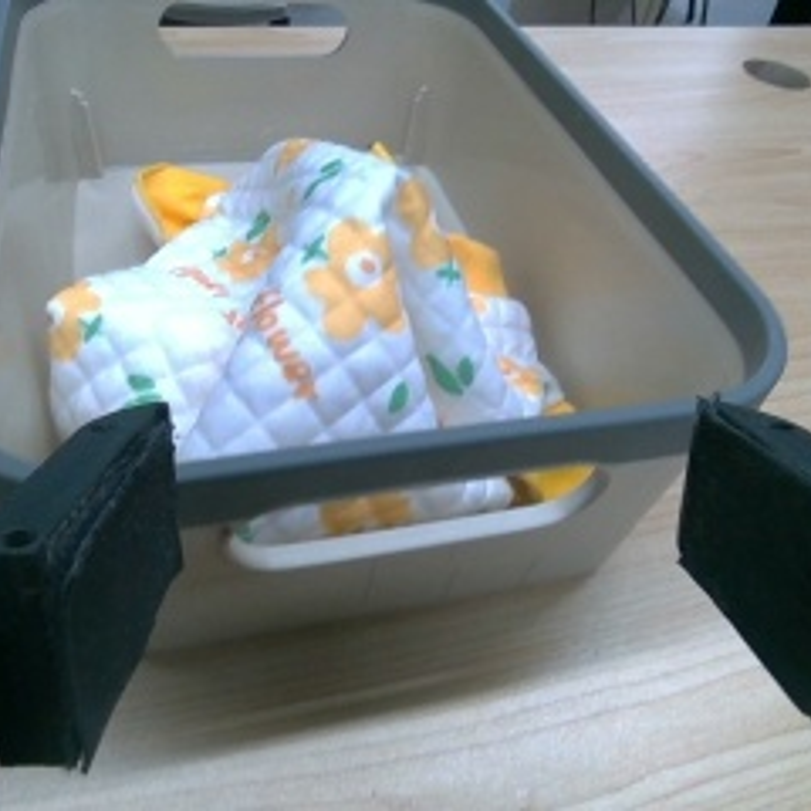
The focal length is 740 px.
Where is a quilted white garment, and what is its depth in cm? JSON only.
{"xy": [299, 322], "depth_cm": 16.7}
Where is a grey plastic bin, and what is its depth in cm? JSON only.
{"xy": [657, 322], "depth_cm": 21.7}
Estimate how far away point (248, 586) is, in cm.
17.6
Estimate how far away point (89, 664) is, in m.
0.07
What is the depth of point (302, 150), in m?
0.24
